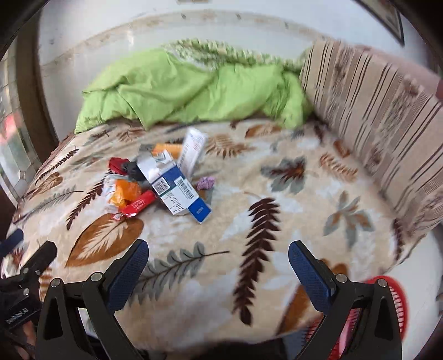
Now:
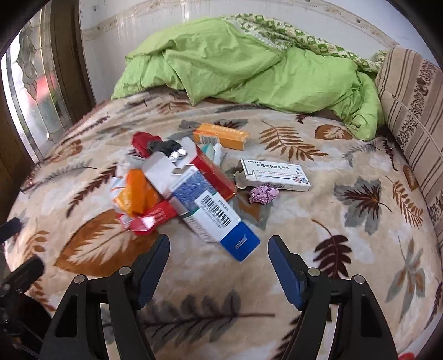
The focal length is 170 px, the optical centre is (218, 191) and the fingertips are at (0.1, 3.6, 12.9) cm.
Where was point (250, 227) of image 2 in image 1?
[204, 201]
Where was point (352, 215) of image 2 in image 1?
[277, 184]
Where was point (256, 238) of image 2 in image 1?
[208, 208]
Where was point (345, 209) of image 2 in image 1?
[271, 181]
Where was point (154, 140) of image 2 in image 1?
[125, 162]
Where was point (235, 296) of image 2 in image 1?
[199, 245]
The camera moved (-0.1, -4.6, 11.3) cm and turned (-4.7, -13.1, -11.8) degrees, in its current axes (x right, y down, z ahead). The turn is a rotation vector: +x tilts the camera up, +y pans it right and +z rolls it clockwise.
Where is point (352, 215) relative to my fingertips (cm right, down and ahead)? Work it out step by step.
Match in image 1: (277, 184)
Lens distortion: too large to triangulate
Depth by eye ≈ 20.5 cm
Right of the camera ≈ 21.0 cm
Down from the camera ≈ 3.9 cm
From the fingertips = (right, down, depth) - fingertips = (21.0, 3.9, 20.5) - (0.1, 3.6, 12.9) = (20.9, 0.3, 7.6) cm
Would the fingertips close on that exact spot? no
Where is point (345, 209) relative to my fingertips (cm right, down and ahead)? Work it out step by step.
Match in image 1: (271, 181)
Lens distortion: too large to triangulate
Depth by eye ≈ 21.5 cm
Right of the camera ≈ 20.3 cm
Down from the camera ≈ 2.9 cm
From the fingertips = (right, down, depth) - fingertips = (20.3, 2.9, 21.5) - (0.1, 3.6, 12.9) = (20.2, -0.7, 8.6) cm
Would the fingertips close on that exact spot? no
